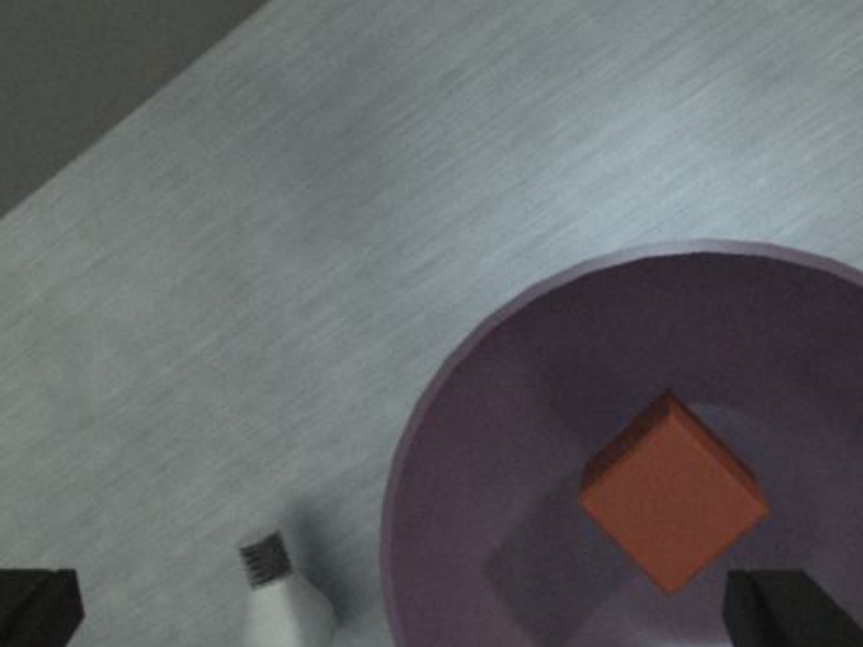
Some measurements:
<question>what sideways move puts the gripper in line with the bowl at 799,399?
Options: 9.5 cm to the right | 9.5 cm to the left</question>
<answer>9.5 cm to the right</answer>
<question>hmm, the cube at 670,493... left of my hand or right?
Options: right | left</question>
<answer>right</answer>
<question>Left or right of the gripper: the bulb at 282,609?
Options: left | right</question>
<answer>left</answer>
<question>Tell me if the tool tip is pointed at the point at 503,106 with no more than 2 cm of miss.
Options: Yes | No</question>
<answer>No</answer>
<question>Left or right: where is the point at 802,353 relative to the jaws?
Options: left | right</question>
<answer>right</answer>
<question>If the hand keeps moving straight where it points, how far until the fingertips are level with the bulb at 282,609?
Options: 1.6 cm | 5.8 cm | 11.1 cm | 3.0 cm</question>
<answer>11.1 cm</answer>
